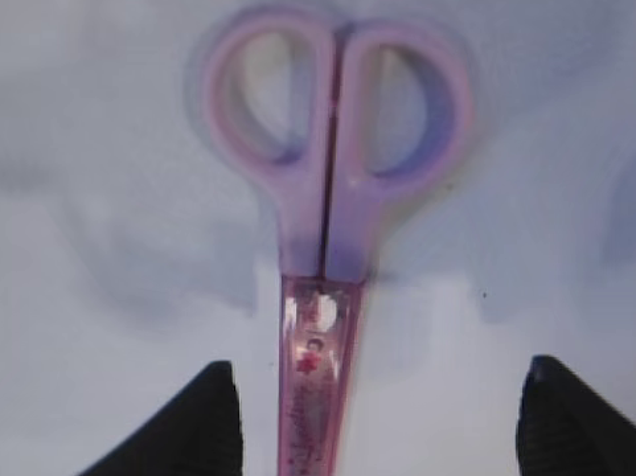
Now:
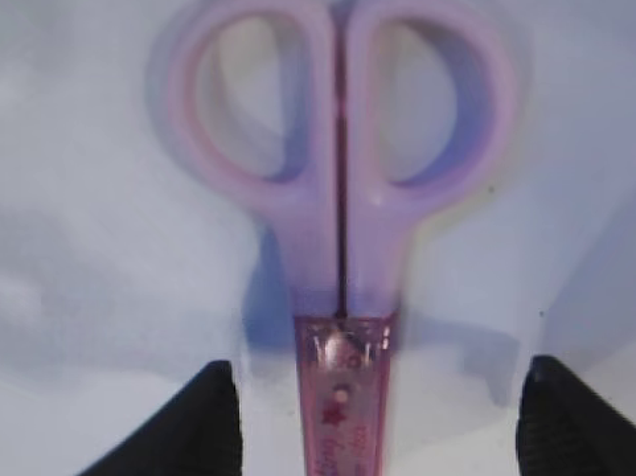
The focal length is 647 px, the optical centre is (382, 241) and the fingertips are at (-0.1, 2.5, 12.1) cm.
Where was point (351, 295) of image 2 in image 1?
[329, 261]
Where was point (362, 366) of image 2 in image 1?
[333, 324]
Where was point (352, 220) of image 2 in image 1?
[335, 198]
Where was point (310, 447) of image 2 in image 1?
[283, 392]
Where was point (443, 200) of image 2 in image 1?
[409, 189]
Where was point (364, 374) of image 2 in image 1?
[334, 331]
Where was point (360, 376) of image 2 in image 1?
[331, 332]
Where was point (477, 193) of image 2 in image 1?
[439, 188]
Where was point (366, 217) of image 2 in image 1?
[347, 197]
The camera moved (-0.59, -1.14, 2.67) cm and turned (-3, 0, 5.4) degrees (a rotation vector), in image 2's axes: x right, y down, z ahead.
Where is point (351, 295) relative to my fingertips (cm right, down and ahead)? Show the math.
Same point in image 1: (329, 261)
Lens distortion: small
Without the rotation = (329, 261) rotated by (3, 0, -5.4) degrees = (330, 232)
Shift in y = 232 − 295 = -63 px
Pixels from centre = 232 − 241 = -9 px
Depth = (focal length × move down − pixels from centre × move ahead) ÷ shift = (647 × (-1.14) − (-9) × 2.67) ÷ (-63) = (-737.58 − (-24.03)) ÷ (-63) = -713.55 ÷ (-63) = 11.3 cm
Right of the camera = (x − centre x) × depth ÷ focal length = (351 − 382) × 11.3 ÷ 647 = -0.5 cm
Down from the camera = (y − centre y) × depth ÷ focal length = (295 − 241) × 11.3 ÷ 647 = 0.9 cm
From the fingertips = (right, down, depth) − fingertips = (-0.5, 0.9, 11.3) − (-0.1, 2.5, 12.1) = (-0.4, -1.6, -0.8) cm
Is that point where the fingertips would close? maybe
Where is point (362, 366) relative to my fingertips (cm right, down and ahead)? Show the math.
Same point in image 1: (333, 324)
Lens distortion: small
Without the rotation = (333, 324) rotated by (3, 0, -5.4) degrees = (340, 294)
Shift in y = 294 − 366 = -72 px
Pixels from centre = 294 − 241 = 53 px
Depth = (focal length × move down − pixels from centre × move ahead) ÷ shift = (647 × (-1.14) − 53 × 2.67) ÷ (-72) = (-737.58 − 141.51) ÷ (-72) = -879.09 ÷ (-72) = 12.2 cm
Right of the camera = (x − centre x) × depth ÷ focal length = (362 − 382) × 12.2 ÷ 647 = -0.4 cm
Down from the camera = (y − centre y) × depth ÷ focal length = (366 − 241) × 12.2 ÷ 647 = 2.4 cm
From the fingertips = (right, down, depth) − fingertips = (-0.4, 2.4, 12.2) − (-0.1, 2.5, 12.1) = (-0.3, -0.1, 0.1) cm
Is that point where the fingertips would close? yes
